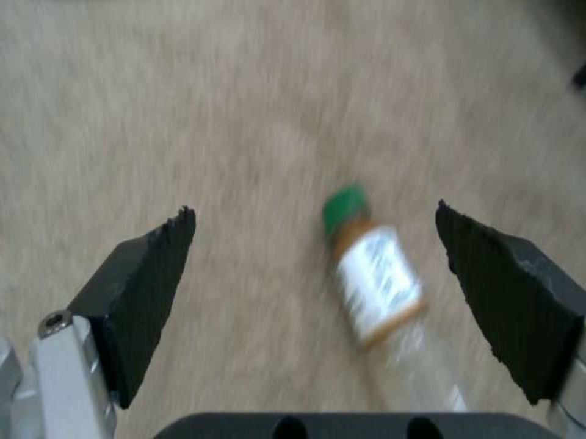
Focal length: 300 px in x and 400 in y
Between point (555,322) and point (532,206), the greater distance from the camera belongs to point (532,206).
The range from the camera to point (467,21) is 68.9 cm.
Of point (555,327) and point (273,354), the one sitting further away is point (273,354).
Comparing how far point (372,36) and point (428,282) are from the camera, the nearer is point (428,282).
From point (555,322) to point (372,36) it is 51.1 cm.
